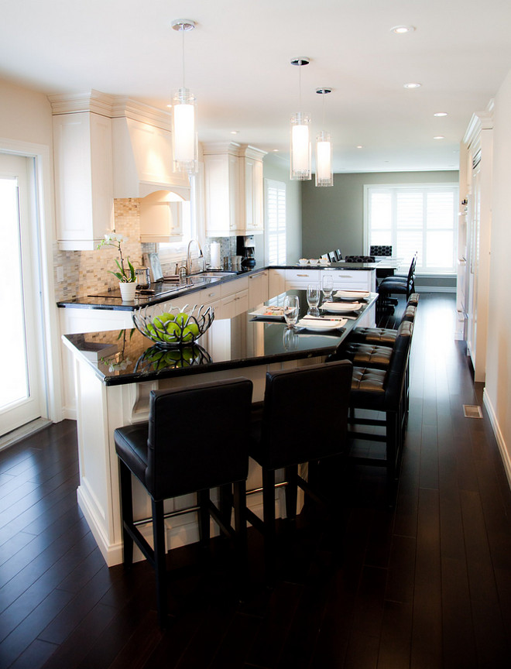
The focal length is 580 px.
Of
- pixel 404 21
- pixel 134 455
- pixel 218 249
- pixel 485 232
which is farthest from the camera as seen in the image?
pixel 218 249

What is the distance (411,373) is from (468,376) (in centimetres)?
54

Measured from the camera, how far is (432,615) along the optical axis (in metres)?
2.23

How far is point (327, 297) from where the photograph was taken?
401 cm

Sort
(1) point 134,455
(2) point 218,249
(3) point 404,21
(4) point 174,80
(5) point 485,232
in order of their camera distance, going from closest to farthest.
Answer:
(1) point 134,455 < (3) point 404,21 < (4) point 174,80 < (5) point 485,232 < (2) point 218,249

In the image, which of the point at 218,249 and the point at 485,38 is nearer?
the point at 485,38

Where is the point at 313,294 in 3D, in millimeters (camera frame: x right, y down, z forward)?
(361, -247, 3559)

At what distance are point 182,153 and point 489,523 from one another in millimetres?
2468

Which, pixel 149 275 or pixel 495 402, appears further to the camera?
pixel 149 275

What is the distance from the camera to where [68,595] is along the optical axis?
2.38 meters

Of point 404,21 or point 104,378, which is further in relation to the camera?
point 404,21

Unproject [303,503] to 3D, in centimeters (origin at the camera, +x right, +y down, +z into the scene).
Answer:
(25, 90, 306)

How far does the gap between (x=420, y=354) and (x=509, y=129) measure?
10.6ft

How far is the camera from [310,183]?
41.6 feet

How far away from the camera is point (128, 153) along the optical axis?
464 centimetres

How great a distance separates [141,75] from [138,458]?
2.75 m

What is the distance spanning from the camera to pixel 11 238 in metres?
4.22

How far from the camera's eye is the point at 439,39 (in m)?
3.15

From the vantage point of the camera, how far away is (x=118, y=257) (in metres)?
5.14

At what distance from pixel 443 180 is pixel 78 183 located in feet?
32.1

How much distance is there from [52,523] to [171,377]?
1.24 metres

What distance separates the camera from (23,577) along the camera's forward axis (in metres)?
2.50

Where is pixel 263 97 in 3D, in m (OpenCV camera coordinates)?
(0.06, -1.86, 4.51)
